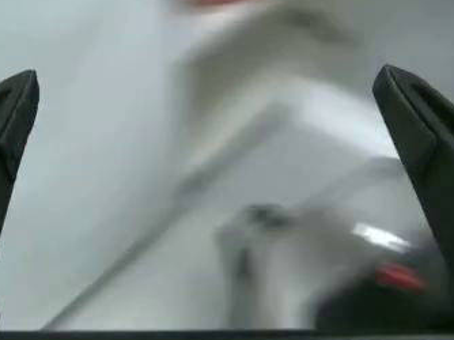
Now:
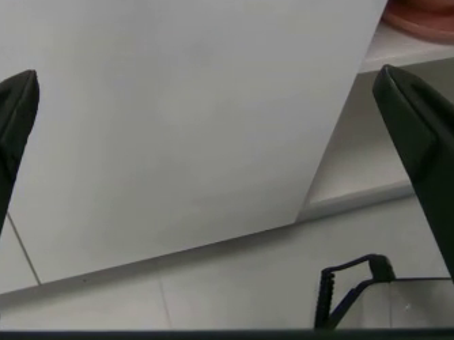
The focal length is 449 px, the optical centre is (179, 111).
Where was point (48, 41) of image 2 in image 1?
out of view
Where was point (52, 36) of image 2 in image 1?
out of view
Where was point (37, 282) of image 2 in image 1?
out of view
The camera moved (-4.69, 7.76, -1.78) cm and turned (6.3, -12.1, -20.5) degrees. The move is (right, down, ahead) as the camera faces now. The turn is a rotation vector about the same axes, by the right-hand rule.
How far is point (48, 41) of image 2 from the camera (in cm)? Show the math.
Same point in image 1: out of view, so can't triangulate
Depth by eye ≈ 34.0 cm
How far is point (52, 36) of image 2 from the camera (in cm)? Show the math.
Same point in image 1: out of view, so can't triangulate
Depth by eye ≈ 33.8 cm
